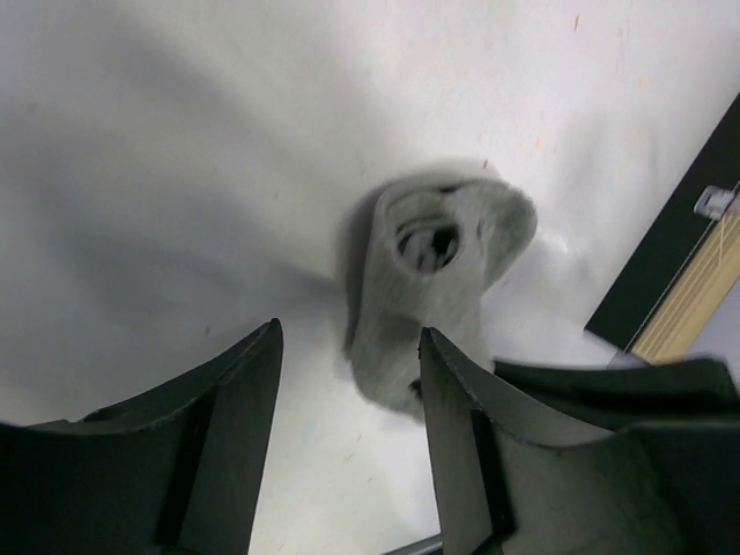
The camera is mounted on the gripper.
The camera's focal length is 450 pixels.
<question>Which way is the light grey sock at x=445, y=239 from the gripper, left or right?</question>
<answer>Looks like right.</answer>
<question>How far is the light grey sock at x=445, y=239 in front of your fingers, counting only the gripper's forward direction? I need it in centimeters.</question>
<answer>4.1 cm.</answer>
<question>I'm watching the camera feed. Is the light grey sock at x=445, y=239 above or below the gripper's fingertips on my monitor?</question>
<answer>The light grey sock at x=445, y=239 appears above the gripper's fingertips in the picture.</answer>
